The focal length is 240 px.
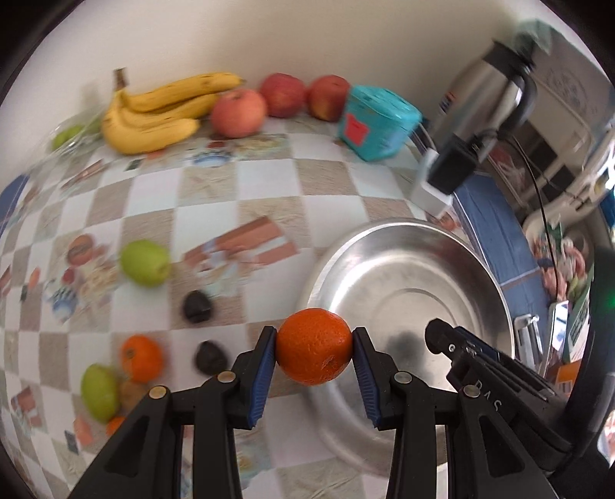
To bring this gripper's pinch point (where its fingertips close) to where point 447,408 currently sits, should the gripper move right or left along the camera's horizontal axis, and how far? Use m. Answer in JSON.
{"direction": "right", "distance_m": 0.048}

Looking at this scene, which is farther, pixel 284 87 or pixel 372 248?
pixel 284 87

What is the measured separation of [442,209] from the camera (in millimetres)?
256

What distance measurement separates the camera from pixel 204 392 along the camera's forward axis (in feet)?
0.214

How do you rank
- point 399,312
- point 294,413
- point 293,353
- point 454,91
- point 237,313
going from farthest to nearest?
point 454,91, point 399,312, point 237,313, point 294,413, point 293,353

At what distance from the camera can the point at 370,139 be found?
0.254 meters

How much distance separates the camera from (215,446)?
0.147 ft

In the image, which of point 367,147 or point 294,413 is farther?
point 367,147

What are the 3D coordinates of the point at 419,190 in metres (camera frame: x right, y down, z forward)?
(0.131, -0.097, 0.256)

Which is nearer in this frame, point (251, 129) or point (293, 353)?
point (293, 353)

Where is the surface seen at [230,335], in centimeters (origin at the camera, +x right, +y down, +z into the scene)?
(-6.3, 5.1, 17.3)

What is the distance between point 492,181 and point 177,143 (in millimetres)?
574

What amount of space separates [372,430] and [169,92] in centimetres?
45.7

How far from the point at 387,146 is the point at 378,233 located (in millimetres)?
147

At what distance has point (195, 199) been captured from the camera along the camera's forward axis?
0.214 meters

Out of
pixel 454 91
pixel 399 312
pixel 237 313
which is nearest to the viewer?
pixel 237 313

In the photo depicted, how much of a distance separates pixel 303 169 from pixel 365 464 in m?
0.289

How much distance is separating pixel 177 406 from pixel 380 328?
0.564 feet

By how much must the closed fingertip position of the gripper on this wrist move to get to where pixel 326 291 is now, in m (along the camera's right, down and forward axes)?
(0.012, -0.019, 0.049)

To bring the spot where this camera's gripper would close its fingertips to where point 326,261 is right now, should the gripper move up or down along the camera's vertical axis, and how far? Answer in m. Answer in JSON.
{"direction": "up", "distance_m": 0.041}

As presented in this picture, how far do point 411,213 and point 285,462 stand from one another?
289mm

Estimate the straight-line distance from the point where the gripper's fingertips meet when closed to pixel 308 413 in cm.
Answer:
8.0

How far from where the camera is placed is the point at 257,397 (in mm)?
72

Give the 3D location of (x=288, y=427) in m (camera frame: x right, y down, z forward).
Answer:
(-0.018, 0.120, 0.150)

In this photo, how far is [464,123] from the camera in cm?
27.6

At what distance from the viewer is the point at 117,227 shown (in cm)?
18.6

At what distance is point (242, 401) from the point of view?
68mm
